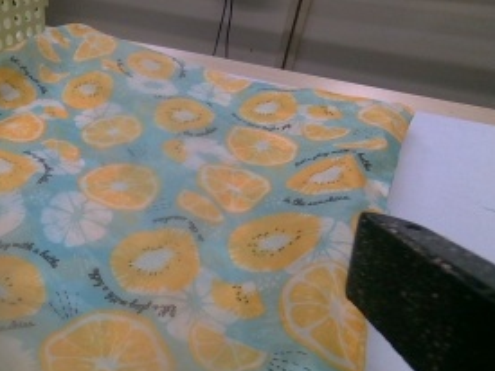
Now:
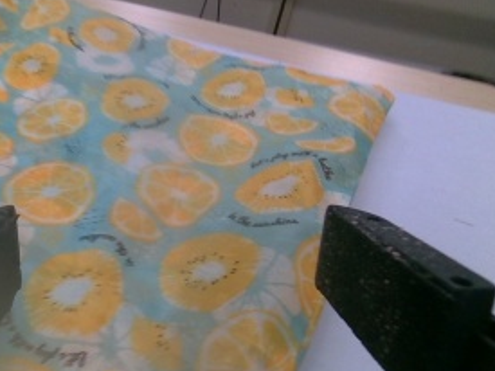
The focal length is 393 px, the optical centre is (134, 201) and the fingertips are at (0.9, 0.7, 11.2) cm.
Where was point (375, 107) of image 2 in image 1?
[398, 118]
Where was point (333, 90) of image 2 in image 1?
[360, 105]
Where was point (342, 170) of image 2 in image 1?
[379, 163]
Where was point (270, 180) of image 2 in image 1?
[316, 173]
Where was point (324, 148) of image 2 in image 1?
[360, 147]
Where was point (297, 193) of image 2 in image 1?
[343, 178]
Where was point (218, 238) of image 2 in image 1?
[277, 217]
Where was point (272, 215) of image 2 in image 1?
[324, 195]
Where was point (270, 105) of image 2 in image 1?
[304, 118]
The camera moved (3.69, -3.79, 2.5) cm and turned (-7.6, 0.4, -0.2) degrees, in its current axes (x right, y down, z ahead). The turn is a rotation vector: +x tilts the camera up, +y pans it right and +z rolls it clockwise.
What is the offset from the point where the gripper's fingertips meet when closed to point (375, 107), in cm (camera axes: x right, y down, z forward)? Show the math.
Match in image 1: (398, 118)
Lens distortion: small
Corrected for the turn = (398, 118) rotated by (7.6, -0.4, 0.2) degrees = (404, 63)
Shift in y = 63 − 107 = -44 px
Pixels from centre = 63 − 201 = -138 px
Depth = (focal length × move down − pixels from centre × move ahead) / shift = (393 × (-3.79) − (-138) × 2.5) / (-44) = (-1489.47 − (-345)) / (-44) = -1144.47 / (-44) = 26.0 cm
Right of the camera ≈ 16.2 cm
Down from the camera ≈ -6.3 cm
From the fingertips = (right, down, depth) − fingertips = (16.2, -6.3, 26.0) − (0.9, 0.7, 11.2) = (15.3, -7.0, 14.8) cm
Between the fingers? no
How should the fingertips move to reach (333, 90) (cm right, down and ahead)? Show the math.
Match in image 1: (360, 105)
Lens distortion: small
Corrected for the turn = (360, 105) rotated by (7.6, -0.4, 0.2) degrees = (366, 49)
Shift in y = 49 − 90 = -41 px
Pixels from centre = 49 − 201 = -152 px
Depth = (focal length × move down − pixels from centre × move ahead) / shift = (393 × (-3.79) − (-152) × 2.5) / (-41) = (-1489.47 − (-380)) / (-41) = -1109.47 / (-41) = 27.1 cm
Right of the camera ≈ 13.9 cm
Down from the camera ≈ -7.7 cm
From the fingertips = (right, down, depth) − fingertips = (13.9, -7.7, 27.1) − (0.9, 0.7, 11.2) = (13.0, -8.4, 15.9) cm
Between the fingers? no
